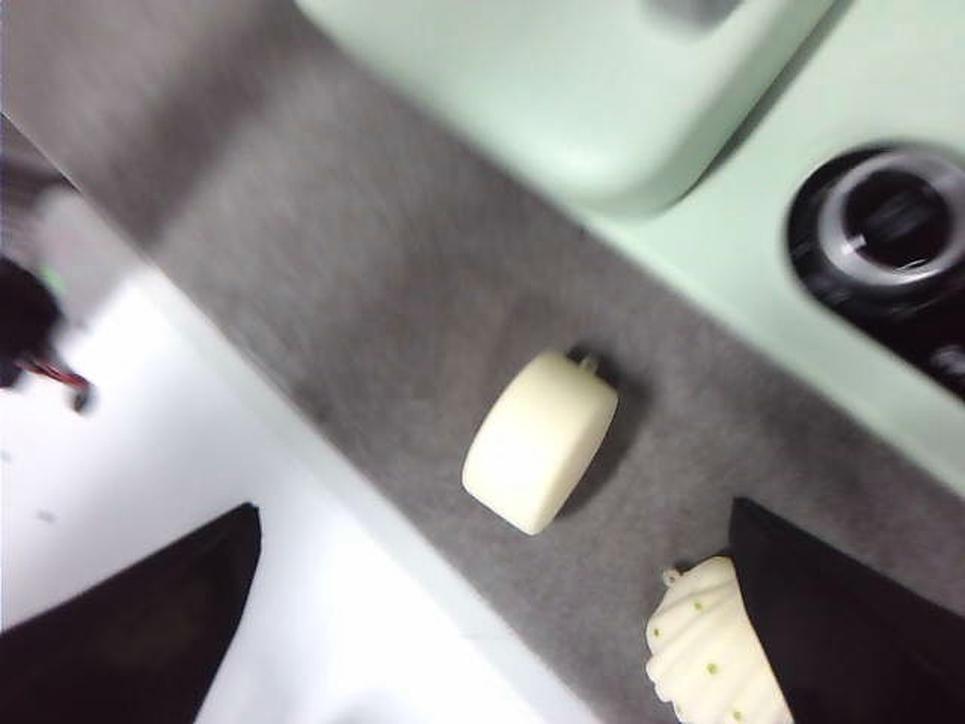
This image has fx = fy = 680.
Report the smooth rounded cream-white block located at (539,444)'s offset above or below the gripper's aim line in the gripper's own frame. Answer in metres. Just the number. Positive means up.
-0.038
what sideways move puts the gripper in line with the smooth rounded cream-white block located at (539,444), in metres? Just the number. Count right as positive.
0.014
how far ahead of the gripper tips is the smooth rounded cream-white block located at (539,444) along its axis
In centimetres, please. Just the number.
10.0
